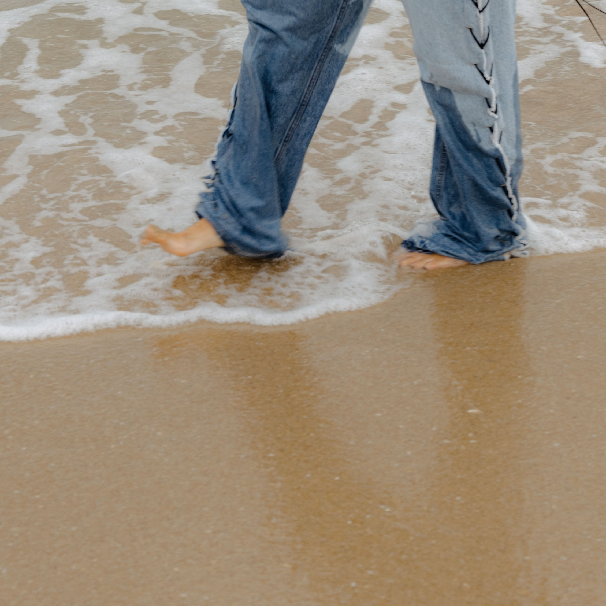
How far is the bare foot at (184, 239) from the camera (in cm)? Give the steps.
Endpoints: (143, 244), (218, 233)
Physical size ≈ 14.3 cm
Size in the image = √((218 − 143)² + (244 − 233)²) = 76 px
Focal length ≈ 2080 px
Depth = focal length × physical size ÷ size in the image = 2080 × 14.3 ÷ 76 = 391.4 cm
